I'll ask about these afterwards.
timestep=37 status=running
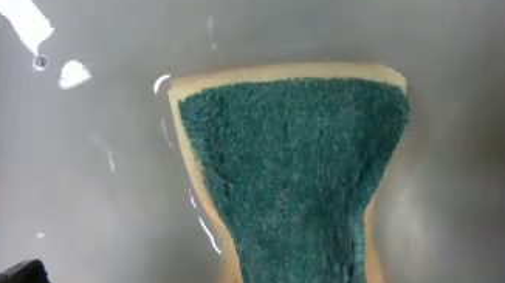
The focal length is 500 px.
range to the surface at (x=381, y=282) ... 14.3cm
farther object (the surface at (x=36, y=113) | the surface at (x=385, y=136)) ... the surface at (x=36, y=113)
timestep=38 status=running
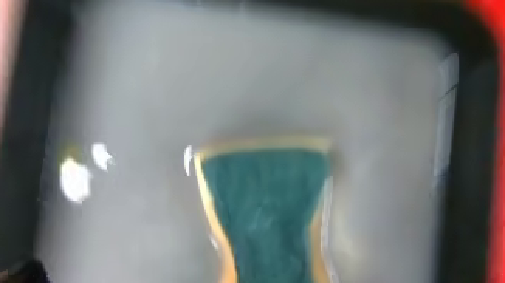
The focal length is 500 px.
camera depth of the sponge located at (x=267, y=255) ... 19.2cm
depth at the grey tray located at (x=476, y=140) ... 20.3cm
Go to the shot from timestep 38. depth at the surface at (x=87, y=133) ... 21.9cm
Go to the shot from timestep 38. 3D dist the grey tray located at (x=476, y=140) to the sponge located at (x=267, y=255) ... 9.9cm
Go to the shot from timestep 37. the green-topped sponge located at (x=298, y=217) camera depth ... 11.4cm
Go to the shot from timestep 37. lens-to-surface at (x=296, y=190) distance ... 11.3cm
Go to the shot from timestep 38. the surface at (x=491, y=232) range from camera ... 18.8cm
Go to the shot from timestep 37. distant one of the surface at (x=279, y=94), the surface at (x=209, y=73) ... the surface at (x=209, y=73)
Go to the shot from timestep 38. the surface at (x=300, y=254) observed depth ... 19.3cm
